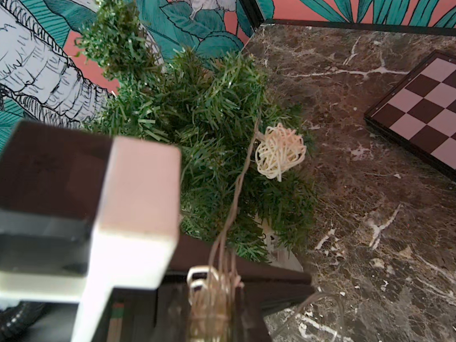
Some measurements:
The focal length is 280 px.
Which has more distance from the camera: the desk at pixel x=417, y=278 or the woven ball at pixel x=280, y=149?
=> the desk
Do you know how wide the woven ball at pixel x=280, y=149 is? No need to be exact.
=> approx. 4 centimeters
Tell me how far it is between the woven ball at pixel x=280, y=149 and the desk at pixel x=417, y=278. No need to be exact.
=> approx. 29 centimeters
